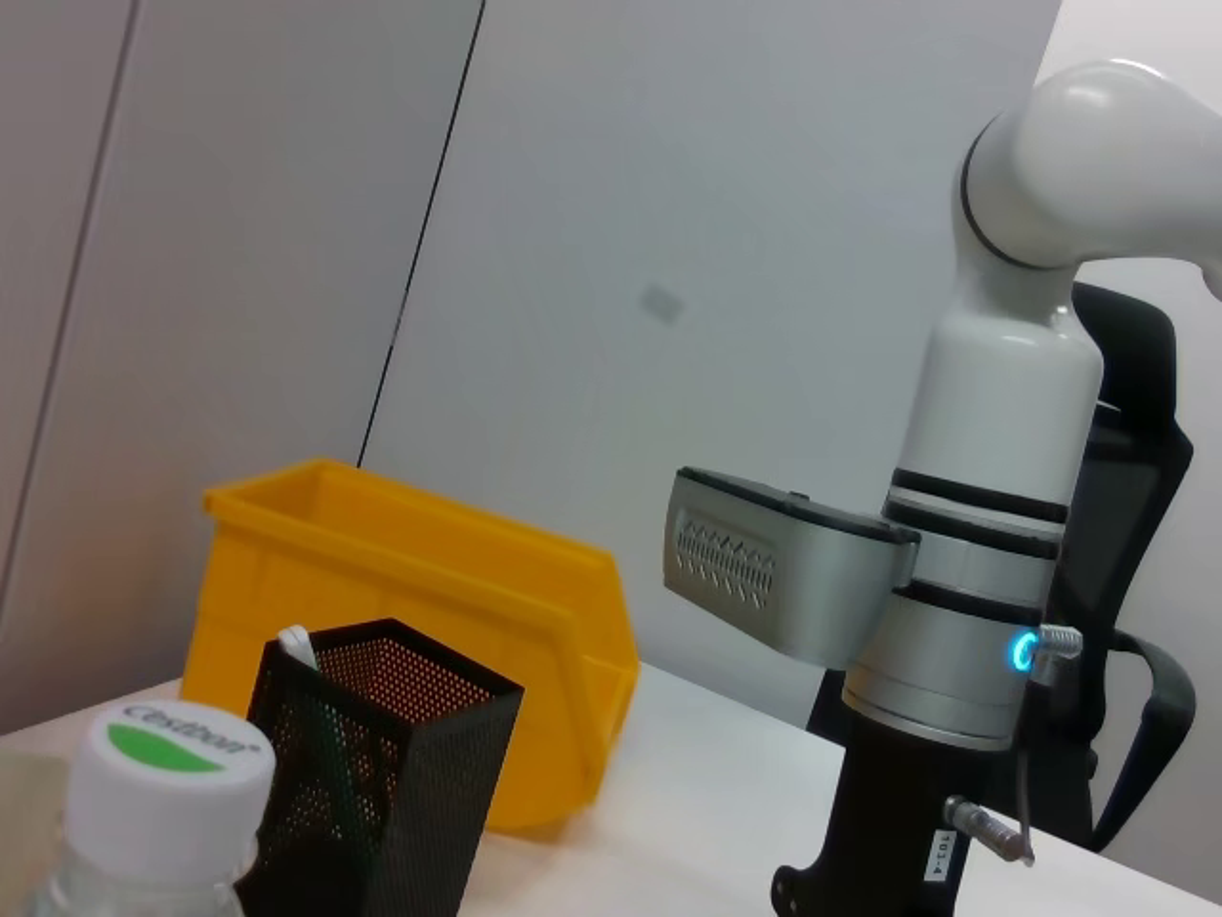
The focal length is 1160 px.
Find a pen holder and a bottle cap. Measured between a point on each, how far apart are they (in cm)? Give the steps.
Pen holder: at (388, 736), depth ≈ 39.1 cm
Bottle cap: at (172, 774), depth ≈ 18.3 cm
Gap across the image ≈ 4.3 cm
Depth gap = 39.1 − 18.3 = 20.8 cm
Distance = √(gap across the image² + depth gap²) = √(4.3² + 20.8²) = 21.2 cm
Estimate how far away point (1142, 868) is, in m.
2.582
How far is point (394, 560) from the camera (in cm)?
53.1
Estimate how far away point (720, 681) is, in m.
0.894
